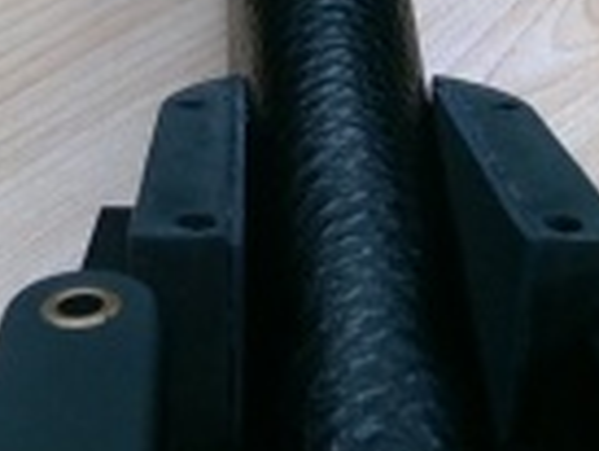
Input: How much farther off is pixel (448, 37) than pixel (360, 238)? Use centimetres.
Output: Roughly 14.8 centimeters.
Input: Judging from the image, how far is pixel (54, 400) from pixel (360, 238)? Use centimetres.
Output: Roughly 3.5 centimeters.
Input: What's the straight distance from pixel (404, 221) over to pixel (526, 444)? Use centimetres.
Output: Roughly 2.2 centimeters.
Input: Estimate how far from the lens pixel (76, 308) is. Use centimetres.
Output: Roughly 7.4 centimeters.
Input: How far does the camera sit from pixel (54, 400)? Use centimetres.
Output: Roughly 6.2 centimeters.
